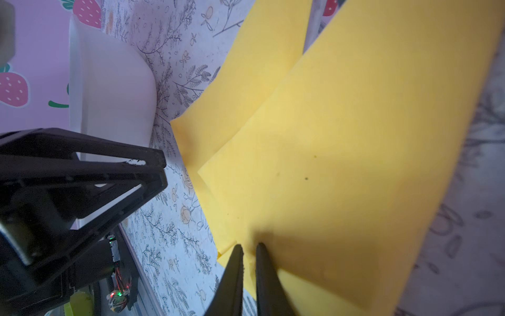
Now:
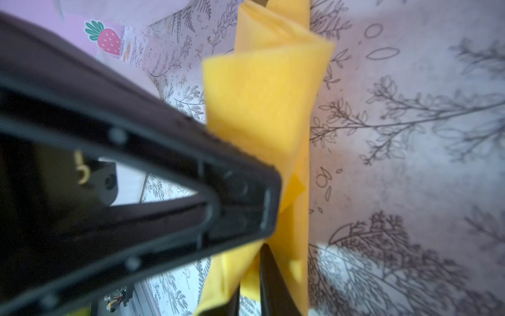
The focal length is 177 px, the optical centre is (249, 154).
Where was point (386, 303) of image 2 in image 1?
out of view
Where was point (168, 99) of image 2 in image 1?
[165, 82]
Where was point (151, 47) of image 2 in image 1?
[139, 15]
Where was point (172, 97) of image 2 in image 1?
[171, 80]
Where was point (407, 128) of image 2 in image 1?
out of view
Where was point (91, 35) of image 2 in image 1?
[64, 2]
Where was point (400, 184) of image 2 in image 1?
out of view
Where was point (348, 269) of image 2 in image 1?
out of view
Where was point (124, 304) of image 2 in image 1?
[128, 308]
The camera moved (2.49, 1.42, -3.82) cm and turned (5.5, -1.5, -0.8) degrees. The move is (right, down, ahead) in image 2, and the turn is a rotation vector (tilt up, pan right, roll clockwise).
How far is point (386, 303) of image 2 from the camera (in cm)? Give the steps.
Match in image 1: out of view, so can't triangulate
Estimated depth ≈ 7.1 cm
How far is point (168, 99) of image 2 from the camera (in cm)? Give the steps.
Match in image 1: (165, 82)
Lens distortion: small
Without the rotation = (165, 82) rotated by (-5.5, 1.5, 0.8) degrees = (174, 101)
Parallax in x = 174 - 168 = 6 px, too small to triangulate
Estimated depth ≈ 23.5 cm
